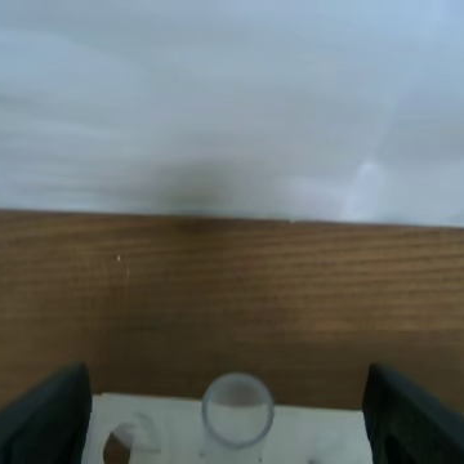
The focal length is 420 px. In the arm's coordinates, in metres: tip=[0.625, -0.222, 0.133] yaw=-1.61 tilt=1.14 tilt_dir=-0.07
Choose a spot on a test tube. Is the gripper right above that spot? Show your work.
Test tube: pixel (226, 413)
Where the gripper would land: (220, 431)
Error right in the image ≈ 0.002 m
Error up in the image ≈ 0.006 m
Image right, in the arm's axes = (cos(yaw), sin(yaw)) = (cos(-1.61), sin(-1.61)) = (-0.039, -0.999)
Image up, in the arm's axes = (-sin(yaw), cos(yaw)) = (0.999, -0.039)
Move = error right × image right + error up × image up = 0.002 × (-0.039, -0.999) + 0.006 × (0.999, -0.039) = (0.006, -0.002) m
New position = tip + move = (0.625, -0.222) + (0.006, -0.002) = (0.631, -0.224) m
Length of the move = √(0.006² + (-0.002)²) = 0.006 m
Lined up (within 0.02 m)? 0.006 < 0.02, so yes
